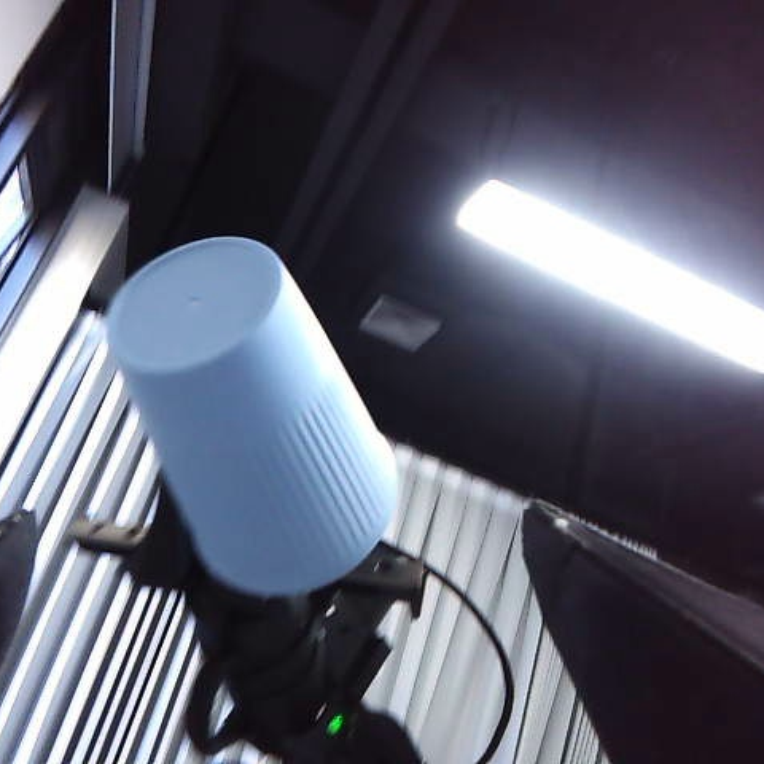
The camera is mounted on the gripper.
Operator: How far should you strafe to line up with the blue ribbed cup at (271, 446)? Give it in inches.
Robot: 0.1 left
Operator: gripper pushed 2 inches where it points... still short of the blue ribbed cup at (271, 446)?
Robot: Yes.
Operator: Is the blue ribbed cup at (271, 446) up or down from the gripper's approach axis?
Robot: down
